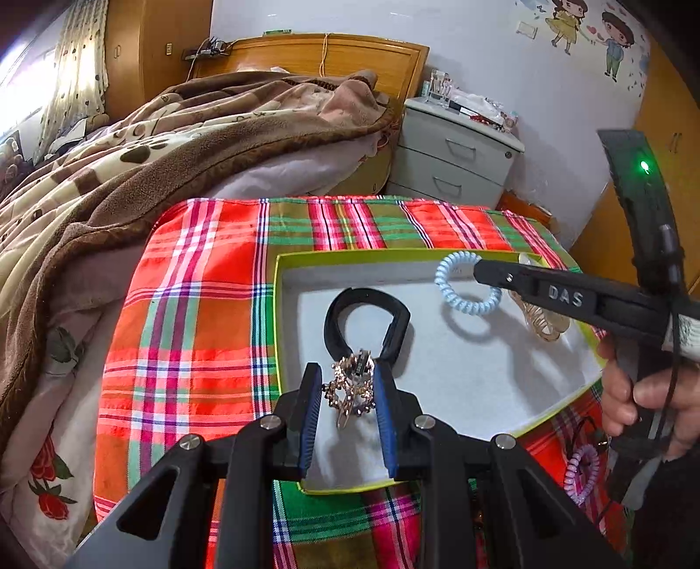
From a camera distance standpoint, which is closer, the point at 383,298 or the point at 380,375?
the point at 380,375

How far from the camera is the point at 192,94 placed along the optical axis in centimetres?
76.4

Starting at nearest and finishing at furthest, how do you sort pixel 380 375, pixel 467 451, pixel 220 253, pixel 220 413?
pixel 467 451 → pixel 380 375 → pixel 220 413 → pixel 220 253

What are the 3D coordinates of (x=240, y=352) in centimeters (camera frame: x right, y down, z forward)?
(-6.8, 3.3, 16.2)

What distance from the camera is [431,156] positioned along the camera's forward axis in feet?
2.435

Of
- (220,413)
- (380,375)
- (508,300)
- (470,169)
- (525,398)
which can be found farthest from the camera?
(470,169)

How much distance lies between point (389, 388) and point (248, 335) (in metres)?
0.111

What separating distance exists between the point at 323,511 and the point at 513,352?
18.4cm

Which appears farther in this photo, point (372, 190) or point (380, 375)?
point (372, 190)

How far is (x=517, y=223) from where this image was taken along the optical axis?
34.6cm

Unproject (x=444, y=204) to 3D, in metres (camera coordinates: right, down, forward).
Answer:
(0.130, -0.127, 0.324)

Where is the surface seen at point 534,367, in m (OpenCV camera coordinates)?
(0.159, 0.056, 0.183)

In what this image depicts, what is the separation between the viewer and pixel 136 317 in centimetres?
15.9

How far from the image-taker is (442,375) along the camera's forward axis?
0.559 feet

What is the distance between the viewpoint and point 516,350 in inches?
7.53

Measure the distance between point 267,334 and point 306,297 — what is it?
0.041 metres

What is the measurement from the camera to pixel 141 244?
0.861 ft

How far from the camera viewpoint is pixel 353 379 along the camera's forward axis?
133 millimetres

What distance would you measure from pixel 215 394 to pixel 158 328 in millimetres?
68

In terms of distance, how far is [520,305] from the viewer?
0.732 feet

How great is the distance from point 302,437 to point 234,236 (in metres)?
0.199

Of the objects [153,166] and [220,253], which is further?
[153,166]

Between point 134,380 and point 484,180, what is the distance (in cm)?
94.1
